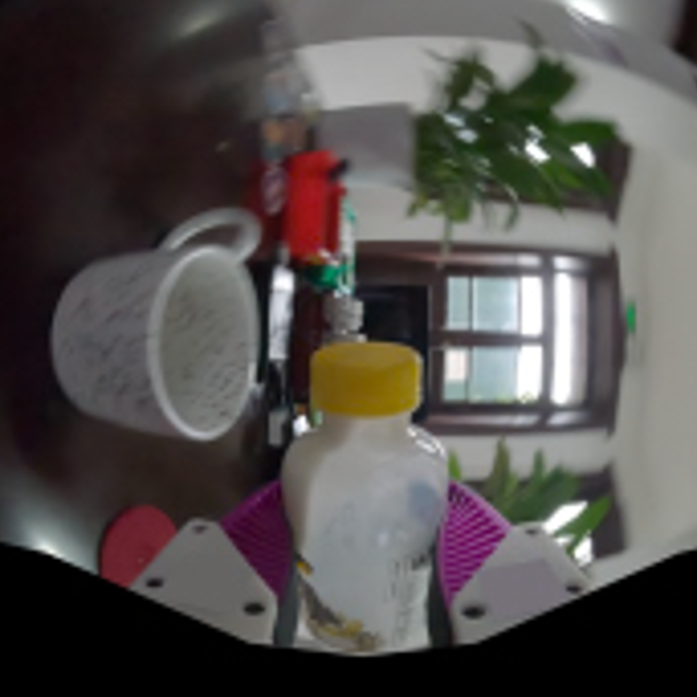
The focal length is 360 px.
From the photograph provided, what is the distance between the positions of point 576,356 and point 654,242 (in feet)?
4.90

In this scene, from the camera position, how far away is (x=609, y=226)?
2.71 m

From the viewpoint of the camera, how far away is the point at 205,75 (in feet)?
0.68

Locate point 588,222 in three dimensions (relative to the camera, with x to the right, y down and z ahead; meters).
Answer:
(2.374, -1.233, 2.773)

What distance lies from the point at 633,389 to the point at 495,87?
3622 mm

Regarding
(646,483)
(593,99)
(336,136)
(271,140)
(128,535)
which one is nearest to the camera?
(128,535)

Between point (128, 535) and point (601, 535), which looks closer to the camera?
point (128, 535)

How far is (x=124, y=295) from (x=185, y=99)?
0.19m

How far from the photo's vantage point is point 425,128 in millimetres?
501

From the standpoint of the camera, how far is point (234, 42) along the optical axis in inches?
9.02

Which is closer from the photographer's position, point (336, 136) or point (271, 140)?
point (271, 140)

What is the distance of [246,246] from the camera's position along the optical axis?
0.20 metres

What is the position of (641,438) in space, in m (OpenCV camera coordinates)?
(2.924, 0.952, 2.562)

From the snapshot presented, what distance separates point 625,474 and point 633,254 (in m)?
2.33

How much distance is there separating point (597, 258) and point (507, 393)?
1.66m

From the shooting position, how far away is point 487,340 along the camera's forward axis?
336.5 cm

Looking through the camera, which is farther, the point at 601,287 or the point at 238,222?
the point at 601,287

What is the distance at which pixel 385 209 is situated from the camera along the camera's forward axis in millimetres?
3214

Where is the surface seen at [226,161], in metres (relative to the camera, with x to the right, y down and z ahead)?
(-0.111, -0.164, 0.272)

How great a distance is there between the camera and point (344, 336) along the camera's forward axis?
512 millimetres

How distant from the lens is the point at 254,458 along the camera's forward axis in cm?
36.9

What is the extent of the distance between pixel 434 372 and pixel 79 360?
11.504ft

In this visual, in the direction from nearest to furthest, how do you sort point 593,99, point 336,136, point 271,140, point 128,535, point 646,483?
point 128,535, point 271,140, point 336,136, point 593,99, point 646,483
